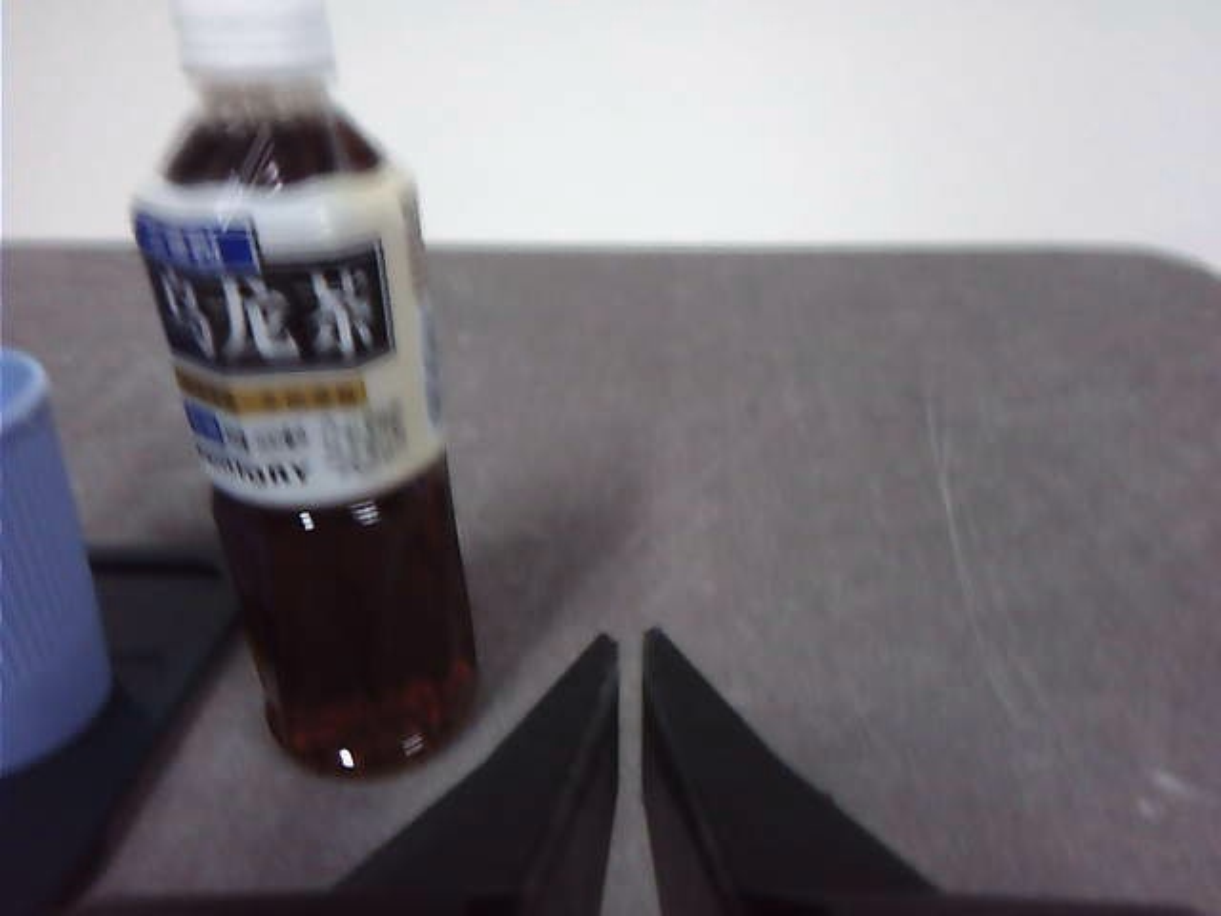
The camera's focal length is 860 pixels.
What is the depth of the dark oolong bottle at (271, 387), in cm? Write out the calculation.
True size ≈ 5.8 cm
Opposite edges: (182, 403), (432, 361)
Apparent size = √((432 - 182)² + (403 - 361)²) = 254 px
Depth = focal length × true size / apparent size = 860 × 5.8 / 254 = 19.6 cm
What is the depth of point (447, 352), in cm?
51.5
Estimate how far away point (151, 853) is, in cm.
23.5
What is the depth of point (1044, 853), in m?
0.239
